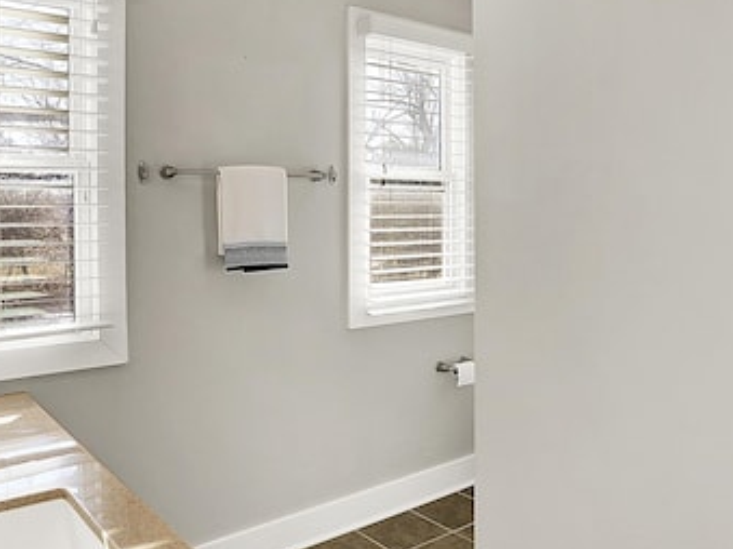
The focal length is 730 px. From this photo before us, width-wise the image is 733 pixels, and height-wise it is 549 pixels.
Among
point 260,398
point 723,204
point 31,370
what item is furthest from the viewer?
point 260,398

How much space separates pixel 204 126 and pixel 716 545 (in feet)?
6.65

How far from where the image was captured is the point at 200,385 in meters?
2.71

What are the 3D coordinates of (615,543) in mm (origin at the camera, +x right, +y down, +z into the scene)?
(587, 630, 1754)

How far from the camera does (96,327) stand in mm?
2431

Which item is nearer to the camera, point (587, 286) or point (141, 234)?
point (587, 286)

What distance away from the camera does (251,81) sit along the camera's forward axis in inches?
107

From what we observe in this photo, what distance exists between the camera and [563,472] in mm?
1869

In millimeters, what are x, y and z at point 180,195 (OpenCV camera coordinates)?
(-661, -285, 2602)

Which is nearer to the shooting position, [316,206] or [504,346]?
[504,346]

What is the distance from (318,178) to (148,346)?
92 centimetres

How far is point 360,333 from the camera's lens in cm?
317

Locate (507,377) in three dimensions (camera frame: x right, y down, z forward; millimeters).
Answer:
(384, 276, 2003)

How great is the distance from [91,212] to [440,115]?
1701 millimetres

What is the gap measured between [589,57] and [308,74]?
1441 millimetres

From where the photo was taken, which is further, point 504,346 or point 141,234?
point 141,234

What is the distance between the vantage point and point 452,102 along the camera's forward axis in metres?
3.44

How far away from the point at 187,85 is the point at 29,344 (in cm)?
101

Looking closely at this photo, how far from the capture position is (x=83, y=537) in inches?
59.8

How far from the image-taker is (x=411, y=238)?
336 centimetres

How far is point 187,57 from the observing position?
2563 millimetres

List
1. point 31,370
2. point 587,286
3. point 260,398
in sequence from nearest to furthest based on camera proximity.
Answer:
1. point 587,286
2. point 31,370
3. point 260,398

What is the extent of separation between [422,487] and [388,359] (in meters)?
0.65
